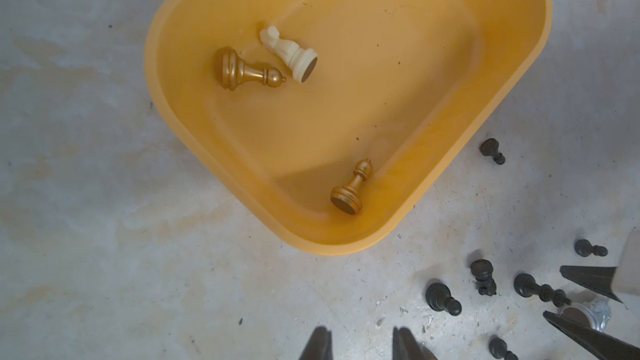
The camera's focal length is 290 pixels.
The side-to-side move that centers the gripper on the black pawn at pixel x=442, y=301 is 2.8 in to the right.
Depth-wise, along the approach, the black pawn at pixel x=442, y=301 lies in front of the fingers by 3.7 in.
